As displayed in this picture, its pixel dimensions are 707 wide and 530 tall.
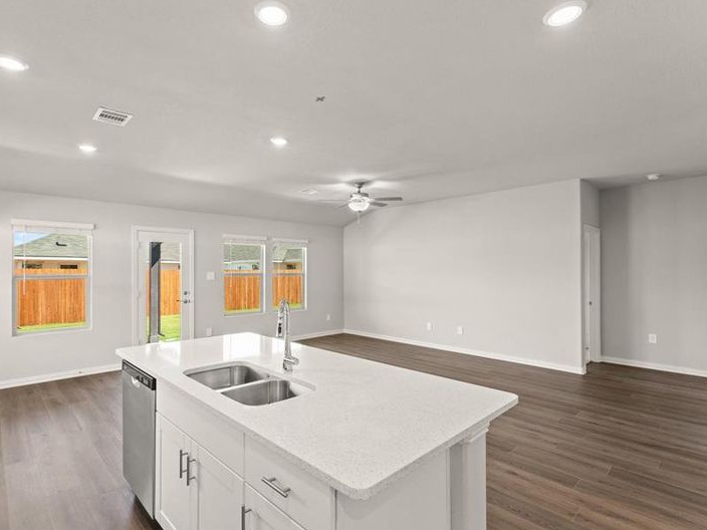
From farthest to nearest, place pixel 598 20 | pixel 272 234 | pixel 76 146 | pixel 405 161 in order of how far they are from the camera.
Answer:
pixel 272 234 > pixel 405 161 > pixel 76 146 > pixel 598 20

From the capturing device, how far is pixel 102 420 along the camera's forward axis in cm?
338

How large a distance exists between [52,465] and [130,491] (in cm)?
78

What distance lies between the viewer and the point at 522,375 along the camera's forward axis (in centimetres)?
515

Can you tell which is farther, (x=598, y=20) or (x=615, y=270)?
(x=615, y=270)

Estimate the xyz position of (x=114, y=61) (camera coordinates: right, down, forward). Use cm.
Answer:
(-133, -113, 203)

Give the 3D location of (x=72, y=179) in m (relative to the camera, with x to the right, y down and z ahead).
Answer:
(-3.31, -1.01, 4.26)

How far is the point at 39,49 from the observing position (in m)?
1.86

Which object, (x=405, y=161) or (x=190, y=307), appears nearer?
(x=405, y=161)

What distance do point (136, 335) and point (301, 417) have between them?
16.1 feet

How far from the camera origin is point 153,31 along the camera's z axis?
1.80 metres

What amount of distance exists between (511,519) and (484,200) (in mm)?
4803

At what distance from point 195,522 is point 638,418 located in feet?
13.0

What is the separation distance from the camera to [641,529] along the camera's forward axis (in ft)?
7.28

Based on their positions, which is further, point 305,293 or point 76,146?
point 305,293

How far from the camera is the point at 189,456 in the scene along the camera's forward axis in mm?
1668

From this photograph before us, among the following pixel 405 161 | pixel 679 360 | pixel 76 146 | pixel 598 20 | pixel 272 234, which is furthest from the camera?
pixel 272 234

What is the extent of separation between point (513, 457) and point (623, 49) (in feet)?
8.87

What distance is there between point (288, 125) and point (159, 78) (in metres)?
1.09

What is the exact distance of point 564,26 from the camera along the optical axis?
2.00 m

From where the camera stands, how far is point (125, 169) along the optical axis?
165 inches

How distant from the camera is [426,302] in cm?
697

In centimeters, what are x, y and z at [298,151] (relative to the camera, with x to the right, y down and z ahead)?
(-56, -113, 381)
